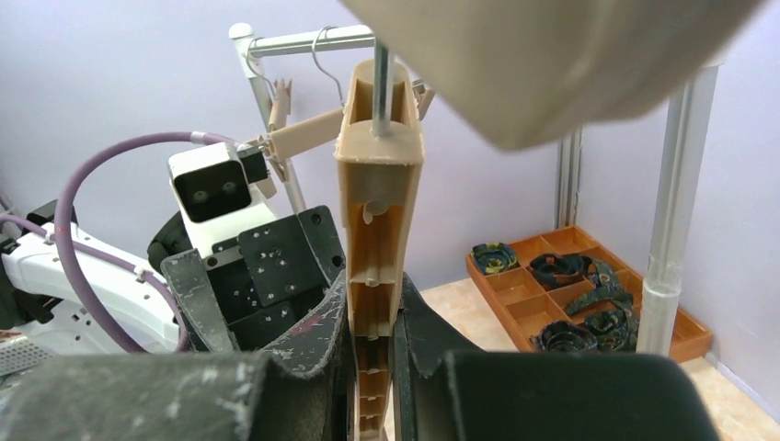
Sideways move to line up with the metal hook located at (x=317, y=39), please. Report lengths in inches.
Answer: 2.6 inches left
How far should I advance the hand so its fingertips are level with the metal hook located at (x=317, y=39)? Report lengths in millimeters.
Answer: 307 millimeters
